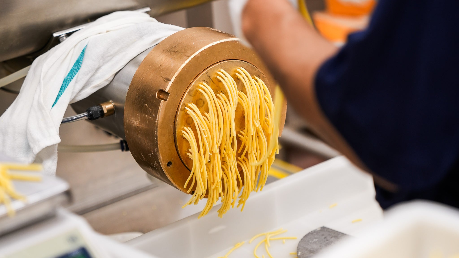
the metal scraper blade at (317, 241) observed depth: 71.2cm
